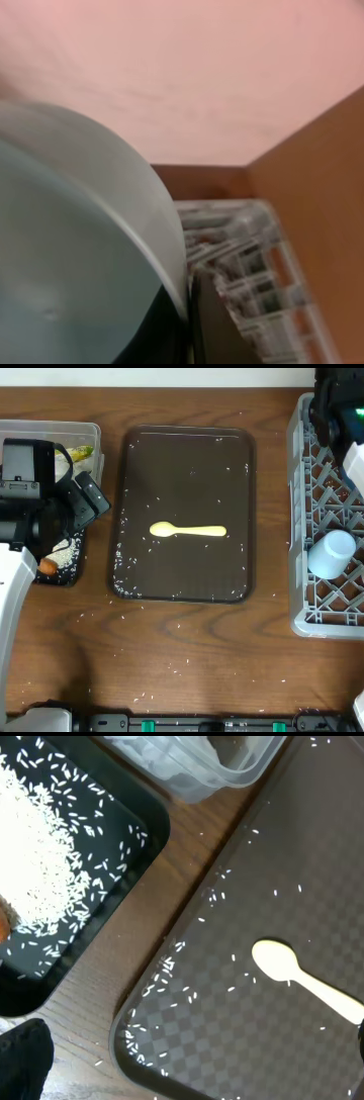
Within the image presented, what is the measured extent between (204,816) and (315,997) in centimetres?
21.4

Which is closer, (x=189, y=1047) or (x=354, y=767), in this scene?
(x=189, y=1047)

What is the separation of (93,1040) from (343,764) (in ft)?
1.176

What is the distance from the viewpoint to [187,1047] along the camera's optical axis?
301 millimetres

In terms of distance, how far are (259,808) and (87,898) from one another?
17.6cm

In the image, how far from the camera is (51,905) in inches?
10.37

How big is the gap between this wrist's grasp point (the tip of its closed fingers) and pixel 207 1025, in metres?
0.220

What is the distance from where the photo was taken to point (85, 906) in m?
0.271

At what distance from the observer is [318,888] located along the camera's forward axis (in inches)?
12.87

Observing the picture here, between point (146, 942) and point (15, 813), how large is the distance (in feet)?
0.463

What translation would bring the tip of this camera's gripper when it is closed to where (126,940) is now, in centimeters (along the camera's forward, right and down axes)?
(18.9, -5.2, -1.5)

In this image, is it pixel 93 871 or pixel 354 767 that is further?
pixel 354 767

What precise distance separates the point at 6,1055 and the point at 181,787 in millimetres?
236

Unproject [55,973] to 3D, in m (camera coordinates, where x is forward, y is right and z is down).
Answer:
(0.264, -0.099, 0.044)

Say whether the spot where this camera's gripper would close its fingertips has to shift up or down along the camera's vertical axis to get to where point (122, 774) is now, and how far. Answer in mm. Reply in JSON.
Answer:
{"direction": "up", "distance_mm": 139}

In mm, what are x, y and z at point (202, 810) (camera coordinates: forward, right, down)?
(294, 19, -97)

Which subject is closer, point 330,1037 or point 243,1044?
point 243,1044

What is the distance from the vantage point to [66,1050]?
27.6cm

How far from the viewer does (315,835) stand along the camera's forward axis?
32.2cm

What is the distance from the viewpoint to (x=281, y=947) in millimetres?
316

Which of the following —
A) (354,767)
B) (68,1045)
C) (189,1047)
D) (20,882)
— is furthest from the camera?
(354,767)

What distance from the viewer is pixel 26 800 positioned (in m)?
0.254

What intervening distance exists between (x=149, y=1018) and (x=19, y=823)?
188mm

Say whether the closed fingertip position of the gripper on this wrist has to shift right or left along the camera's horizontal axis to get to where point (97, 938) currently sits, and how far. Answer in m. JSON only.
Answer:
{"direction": "left", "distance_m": 0.075}

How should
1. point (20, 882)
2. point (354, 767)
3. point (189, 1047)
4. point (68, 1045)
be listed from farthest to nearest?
point (354, 767) > point (189, 1047) > point (68, 1045) > point (20, 882)

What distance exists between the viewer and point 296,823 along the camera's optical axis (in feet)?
1.038

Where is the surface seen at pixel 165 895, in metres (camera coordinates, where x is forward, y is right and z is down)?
(0.290, -0.014, -0.020)
